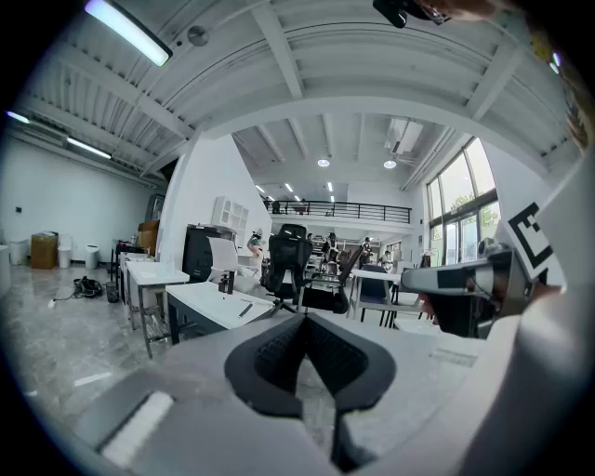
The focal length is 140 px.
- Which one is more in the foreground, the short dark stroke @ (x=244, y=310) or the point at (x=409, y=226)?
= short dark stroke @ (x=244, y=310)
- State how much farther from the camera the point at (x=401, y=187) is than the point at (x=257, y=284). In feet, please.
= 12.5
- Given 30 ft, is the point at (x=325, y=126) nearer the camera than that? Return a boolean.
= true
